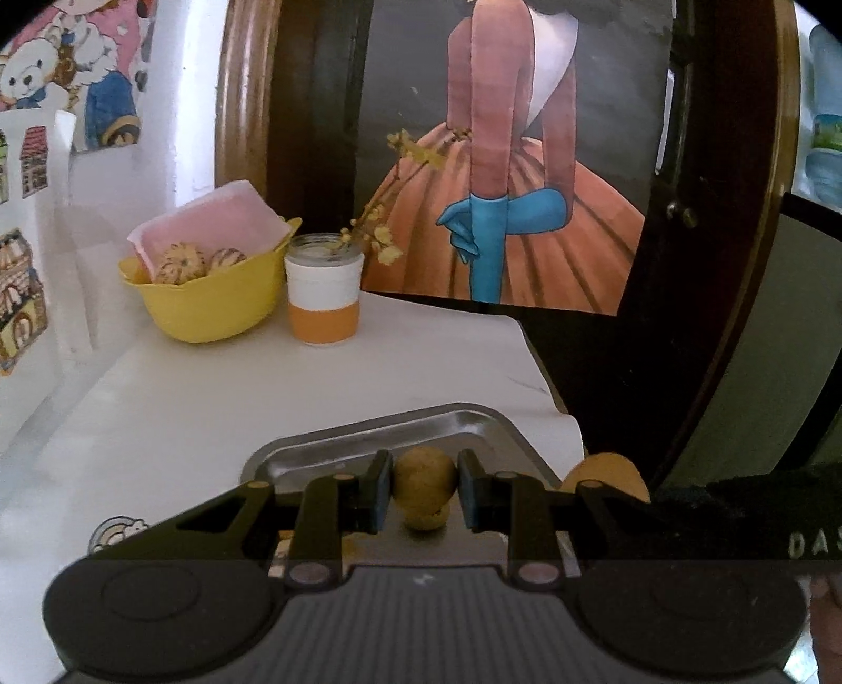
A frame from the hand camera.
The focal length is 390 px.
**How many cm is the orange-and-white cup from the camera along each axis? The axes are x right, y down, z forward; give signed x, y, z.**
[-9.9, -7.4, 37.3]

